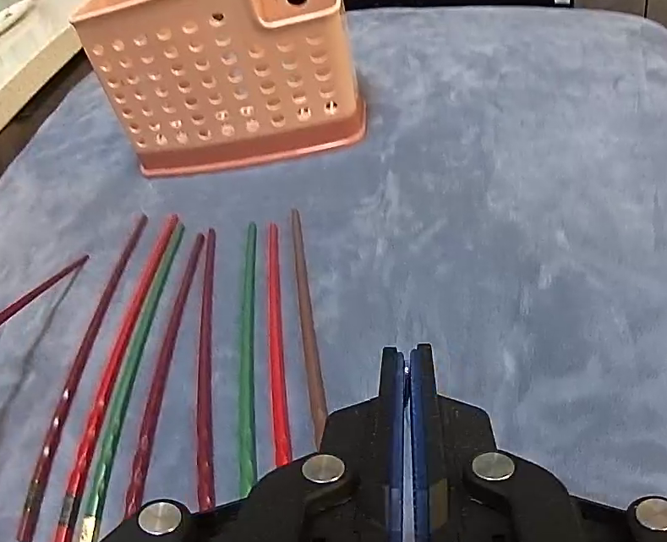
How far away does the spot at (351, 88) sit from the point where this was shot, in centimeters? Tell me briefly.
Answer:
Seen from the camera, the spot at (351, 88) lies at a depth of 34.9 centimeters.
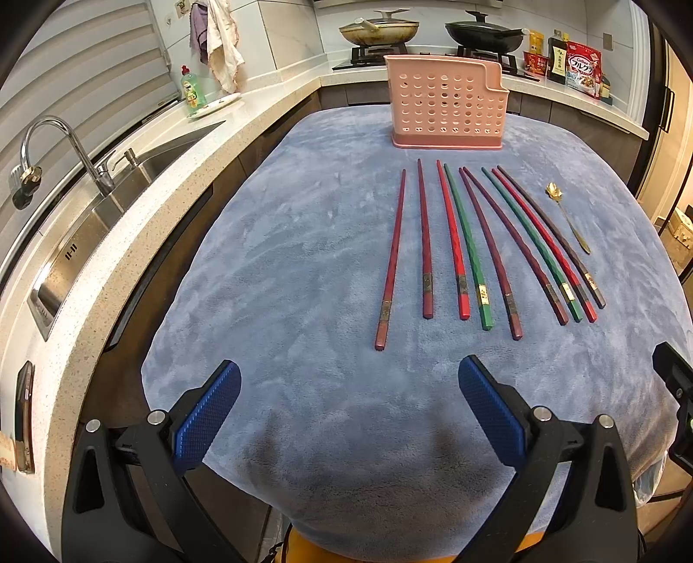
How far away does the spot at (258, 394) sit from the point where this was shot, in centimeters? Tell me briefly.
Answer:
Seen from the camera, the spot at (258, 394) lies at a depth of 18.1 centimeters.
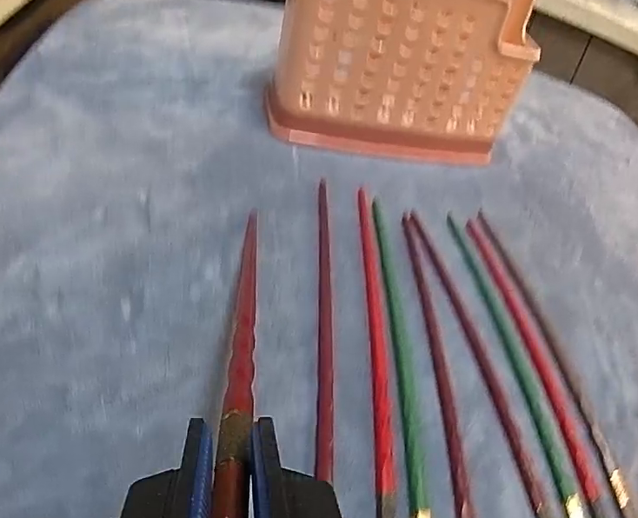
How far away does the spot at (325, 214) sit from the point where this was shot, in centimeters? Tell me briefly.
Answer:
Seen from the camera, the spot at (325, 214) lies at a depth of 33.6 centimeters.
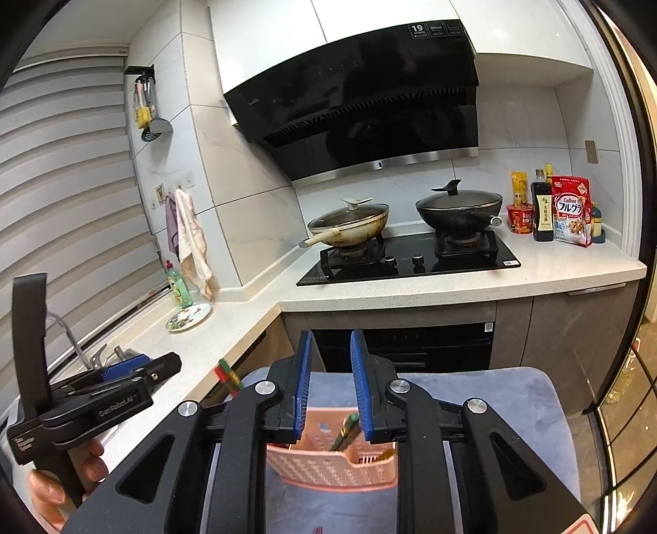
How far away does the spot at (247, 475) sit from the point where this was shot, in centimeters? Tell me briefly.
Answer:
Seen from the camera, the spot at (247, 475) lies at a depth of 4.6 centimeters.
